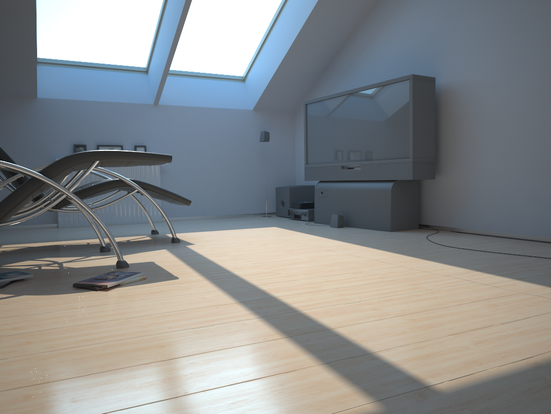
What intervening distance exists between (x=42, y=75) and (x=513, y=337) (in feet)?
19.0

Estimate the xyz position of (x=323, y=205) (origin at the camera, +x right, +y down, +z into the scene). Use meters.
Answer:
(0.54, -0.02, 5.43)

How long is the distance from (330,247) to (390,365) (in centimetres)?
228

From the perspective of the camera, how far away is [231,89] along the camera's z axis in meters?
6.75

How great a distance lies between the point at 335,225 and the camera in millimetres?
5016

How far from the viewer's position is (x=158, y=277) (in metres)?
2.59

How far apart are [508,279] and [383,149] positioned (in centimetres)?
246

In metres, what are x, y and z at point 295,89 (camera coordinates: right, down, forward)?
(0.27, -1.60, 6.52)

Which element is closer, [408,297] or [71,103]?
[408,297]

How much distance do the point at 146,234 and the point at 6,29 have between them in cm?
235

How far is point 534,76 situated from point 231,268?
9.16ft

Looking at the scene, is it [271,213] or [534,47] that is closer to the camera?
[534,47]

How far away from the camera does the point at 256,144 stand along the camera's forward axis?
6.77m

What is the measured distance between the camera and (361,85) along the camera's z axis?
18.4 ft

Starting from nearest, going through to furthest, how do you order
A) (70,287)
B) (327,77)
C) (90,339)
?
1. (90,339)
2. (70,287)
3. (327,77)

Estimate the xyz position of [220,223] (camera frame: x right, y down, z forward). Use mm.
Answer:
(-653, 203, 5709)

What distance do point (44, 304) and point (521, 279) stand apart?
2.24m

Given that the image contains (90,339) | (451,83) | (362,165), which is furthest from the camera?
(362,165)

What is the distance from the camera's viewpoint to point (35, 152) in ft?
18.1

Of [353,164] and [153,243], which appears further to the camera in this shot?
[353,164]

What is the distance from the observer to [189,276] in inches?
102

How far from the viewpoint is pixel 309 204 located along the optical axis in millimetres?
6016

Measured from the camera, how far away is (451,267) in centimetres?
272
